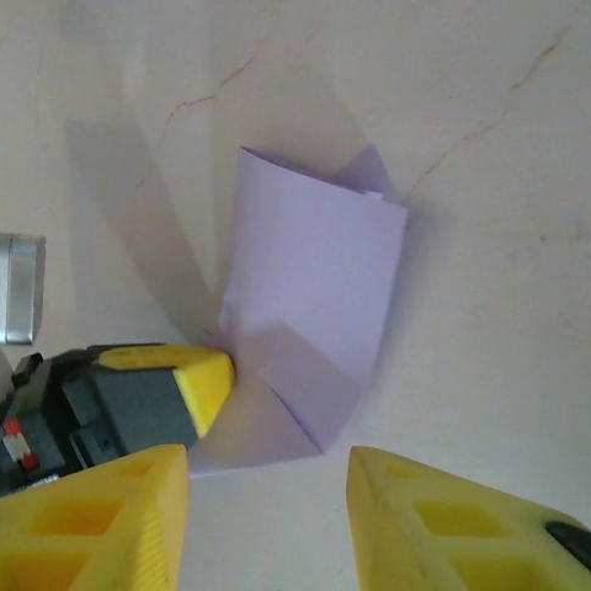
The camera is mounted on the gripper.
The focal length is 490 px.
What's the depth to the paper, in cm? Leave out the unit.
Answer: 19.8
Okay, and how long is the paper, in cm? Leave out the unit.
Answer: 13.0
